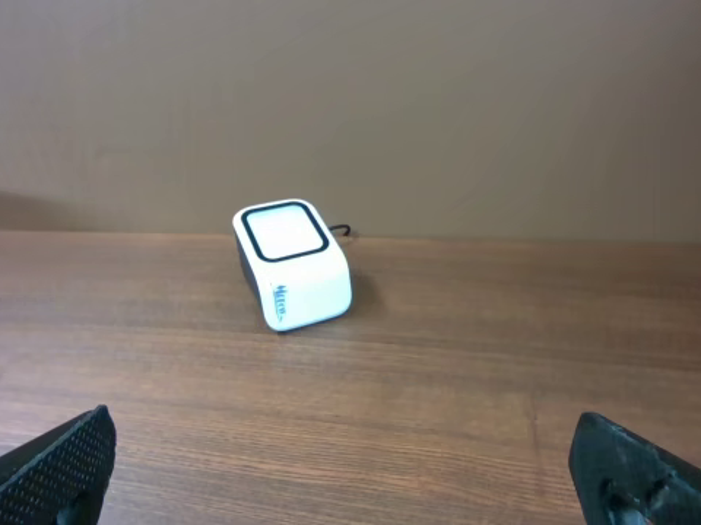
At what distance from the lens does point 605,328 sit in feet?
1.418

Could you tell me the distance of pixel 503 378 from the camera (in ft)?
1.245

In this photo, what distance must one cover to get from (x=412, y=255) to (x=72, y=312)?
15.26 inches

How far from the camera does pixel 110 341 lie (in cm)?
44.7

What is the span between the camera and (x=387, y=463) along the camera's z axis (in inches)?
12.24

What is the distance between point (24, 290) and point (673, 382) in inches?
26.05

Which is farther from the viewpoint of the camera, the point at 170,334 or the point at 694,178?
the point at 694,178

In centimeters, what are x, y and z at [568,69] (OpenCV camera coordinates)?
(23.4, -20.8, 50.8)

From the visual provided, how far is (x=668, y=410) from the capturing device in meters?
0.342

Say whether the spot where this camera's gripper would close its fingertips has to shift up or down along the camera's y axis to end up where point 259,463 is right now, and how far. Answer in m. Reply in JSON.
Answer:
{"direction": "down", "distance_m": 0.099}

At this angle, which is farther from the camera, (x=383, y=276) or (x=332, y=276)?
(x=383, y=276)

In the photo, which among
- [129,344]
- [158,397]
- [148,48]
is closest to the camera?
[158,397]

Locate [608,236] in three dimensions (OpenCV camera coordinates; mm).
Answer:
(320, -32, 590)

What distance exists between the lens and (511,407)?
352mm

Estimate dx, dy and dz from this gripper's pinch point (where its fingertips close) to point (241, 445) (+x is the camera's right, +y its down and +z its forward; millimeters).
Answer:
(-74, 93, 233)

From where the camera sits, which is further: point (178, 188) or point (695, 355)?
point (178, 188)

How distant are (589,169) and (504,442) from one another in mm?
371

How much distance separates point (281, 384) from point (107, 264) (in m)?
0.350

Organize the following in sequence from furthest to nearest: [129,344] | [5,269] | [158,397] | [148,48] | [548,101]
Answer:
[5,269], [148,48], [548,101], [129,344], [158,397]

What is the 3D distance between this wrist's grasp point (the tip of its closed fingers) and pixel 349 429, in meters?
0.257

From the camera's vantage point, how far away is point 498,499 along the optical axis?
28.5 centimetres

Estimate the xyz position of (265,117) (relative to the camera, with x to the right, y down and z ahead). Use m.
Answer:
(-0.106, -0.180, 0.584)

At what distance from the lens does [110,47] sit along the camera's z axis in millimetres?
571

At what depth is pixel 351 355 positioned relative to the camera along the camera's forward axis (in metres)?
0.414

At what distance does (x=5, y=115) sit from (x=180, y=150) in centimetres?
25.7

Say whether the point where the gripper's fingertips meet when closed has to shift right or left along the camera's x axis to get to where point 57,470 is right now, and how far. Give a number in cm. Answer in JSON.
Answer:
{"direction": "left", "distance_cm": 4.6}

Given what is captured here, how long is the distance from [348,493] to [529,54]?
46.7 centimetres
